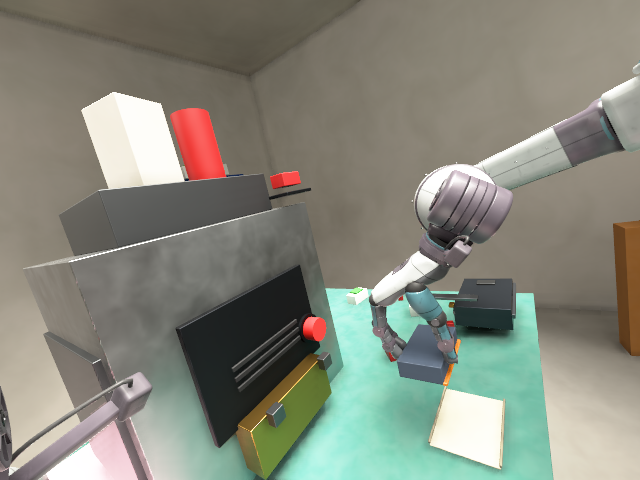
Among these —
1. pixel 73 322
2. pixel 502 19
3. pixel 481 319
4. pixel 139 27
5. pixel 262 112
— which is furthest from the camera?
pixel 262 112

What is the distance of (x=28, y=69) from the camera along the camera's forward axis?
170.8 centimetres

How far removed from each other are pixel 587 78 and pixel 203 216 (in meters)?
2.386

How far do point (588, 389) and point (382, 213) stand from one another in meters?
1.796

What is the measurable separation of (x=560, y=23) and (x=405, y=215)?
155.6cm

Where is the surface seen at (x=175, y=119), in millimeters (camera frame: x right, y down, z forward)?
(-339, -283, 647)

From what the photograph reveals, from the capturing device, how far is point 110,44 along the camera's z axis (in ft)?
6.801

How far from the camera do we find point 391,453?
0.509 metres

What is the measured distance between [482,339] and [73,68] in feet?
9.229

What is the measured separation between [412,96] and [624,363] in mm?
2175

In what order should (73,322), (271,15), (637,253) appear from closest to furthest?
(73,322), (637,253), (271,15)

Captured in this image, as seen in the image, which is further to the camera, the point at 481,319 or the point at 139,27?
the point at 139,27

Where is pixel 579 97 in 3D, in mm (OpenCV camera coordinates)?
(1627, -893, 1729)

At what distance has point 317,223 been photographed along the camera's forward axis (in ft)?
10.337

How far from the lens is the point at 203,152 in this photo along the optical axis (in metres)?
0.660

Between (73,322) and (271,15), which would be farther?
(271,15)

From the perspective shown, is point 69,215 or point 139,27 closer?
point 69,215

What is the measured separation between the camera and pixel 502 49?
187.3 cm

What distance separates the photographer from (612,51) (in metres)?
1.606

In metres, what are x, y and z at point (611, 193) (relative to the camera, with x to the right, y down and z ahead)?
(1.860, -0.297, 1.760)

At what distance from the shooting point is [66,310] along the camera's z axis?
1.385ft

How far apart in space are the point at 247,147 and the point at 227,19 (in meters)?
1.134

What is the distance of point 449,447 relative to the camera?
49.0 cm
